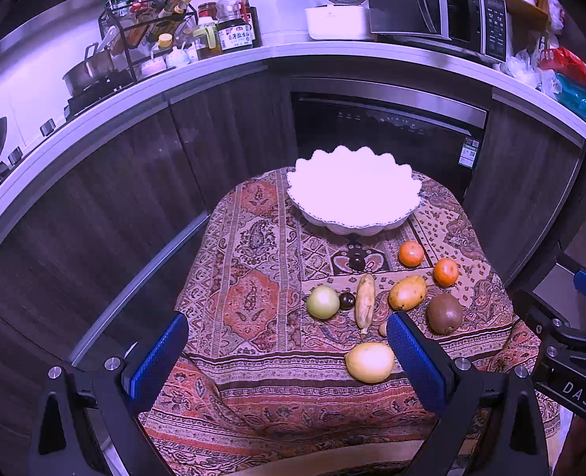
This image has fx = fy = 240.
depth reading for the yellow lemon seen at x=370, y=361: 25.7 centimetres
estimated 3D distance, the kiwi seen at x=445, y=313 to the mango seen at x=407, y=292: 6.8 centimetres
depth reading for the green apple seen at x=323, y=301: 33.1 centimetres
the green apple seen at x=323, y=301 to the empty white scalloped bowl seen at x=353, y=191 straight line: 30.6 centimetres
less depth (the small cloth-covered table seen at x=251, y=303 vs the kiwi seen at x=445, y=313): the kiwi
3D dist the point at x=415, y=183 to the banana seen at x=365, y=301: 29.0 centimetres
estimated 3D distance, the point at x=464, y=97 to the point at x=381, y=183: 33.4 centimetres
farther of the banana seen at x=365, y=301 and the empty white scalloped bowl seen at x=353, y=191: the empty white scalloped bowl
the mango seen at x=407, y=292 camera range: 32.7 centimetres
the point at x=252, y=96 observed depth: 62.6 centimetres
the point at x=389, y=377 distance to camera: 27.2 centimetres
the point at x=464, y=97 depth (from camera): 41.0 centimetres
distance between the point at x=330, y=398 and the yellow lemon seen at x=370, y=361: 7.5 centimetres
